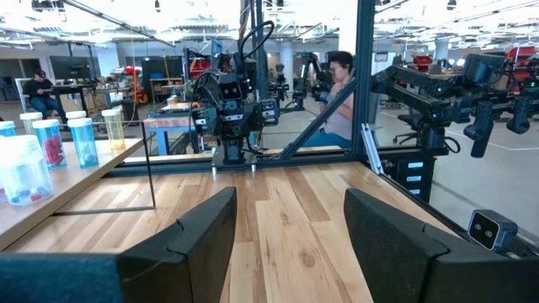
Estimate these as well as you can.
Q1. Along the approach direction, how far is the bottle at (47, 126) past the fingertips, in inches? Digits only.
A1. 9.4

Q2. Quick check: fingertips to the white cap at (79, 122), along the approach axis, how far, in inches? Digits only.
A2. 9.4

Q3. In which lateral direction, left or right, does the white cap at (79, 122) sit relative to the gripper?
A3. left

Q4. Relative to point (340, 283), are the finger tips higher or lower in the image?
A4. higher

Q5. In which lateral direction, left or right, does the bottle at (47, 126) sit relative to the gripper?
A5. left

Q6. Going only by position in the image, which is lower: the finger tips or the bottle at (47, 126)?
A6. the finger tips

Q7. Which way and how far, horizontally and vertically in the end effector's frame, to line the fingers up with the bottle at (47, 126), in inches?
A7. left: 11.7; down: 1.2

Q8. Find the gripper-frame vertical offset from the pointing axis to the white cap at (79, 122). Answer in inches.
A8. down: 1.0

